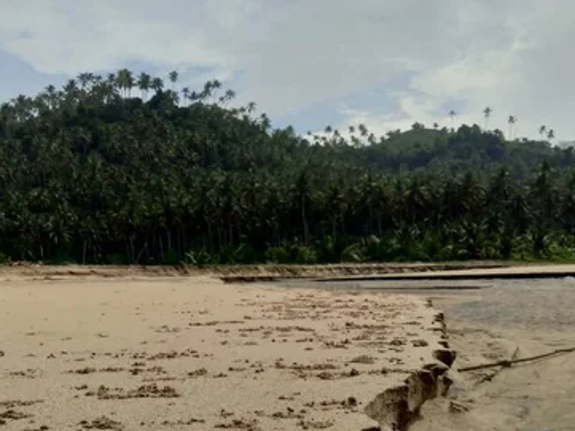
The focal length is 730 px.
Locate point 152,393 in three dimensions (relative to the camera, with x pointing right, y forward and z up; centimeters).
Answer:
(-158, 841, -208)

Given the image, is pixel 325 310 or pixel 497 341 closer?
pixel 497 341

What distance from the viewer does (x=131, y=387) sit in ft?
29.0

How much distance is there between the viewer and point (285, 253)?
7973 centimetres

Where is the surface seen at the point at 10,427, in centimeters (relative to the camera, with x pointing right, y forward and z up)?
(-266, 684, -203)

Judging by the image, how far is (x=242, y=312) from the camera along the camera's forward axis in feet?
67.7

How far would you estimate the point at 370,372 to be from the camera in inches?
387

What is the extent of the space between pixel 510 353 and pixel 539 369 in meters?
1.63

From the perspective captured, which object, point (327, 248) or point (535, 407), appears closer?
point (535, 407)

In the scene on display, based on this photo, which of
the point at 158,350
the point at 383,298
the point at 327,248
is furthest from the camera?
the point at 327,248

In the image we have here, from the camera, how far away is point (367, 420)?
715 centimetres

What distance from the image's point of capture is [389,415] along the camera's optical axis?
8314 millimetres

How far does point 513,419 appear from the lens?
957cm

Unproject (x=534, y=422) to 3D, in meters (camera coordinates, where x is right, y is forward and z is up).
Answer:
(3.08, 9.34, -2.60)

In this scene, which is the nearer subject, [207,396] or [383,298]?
[207,396]

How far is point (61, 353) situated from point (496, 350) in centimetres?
834

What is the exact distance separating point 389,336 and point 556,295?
18.8m

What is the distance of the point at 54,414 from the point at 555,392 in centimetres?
724

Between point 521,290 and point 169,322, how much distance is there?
2227 cm

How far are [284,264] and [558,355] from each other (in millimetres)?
57294

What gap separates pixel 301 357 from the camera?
1143 cm

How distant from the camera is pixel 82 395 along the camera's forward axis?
8.33 metres

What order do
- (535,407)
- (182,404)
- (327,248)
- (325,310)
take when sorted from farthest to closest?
(327,248) → (325,310) → (535,407) → (182,404)
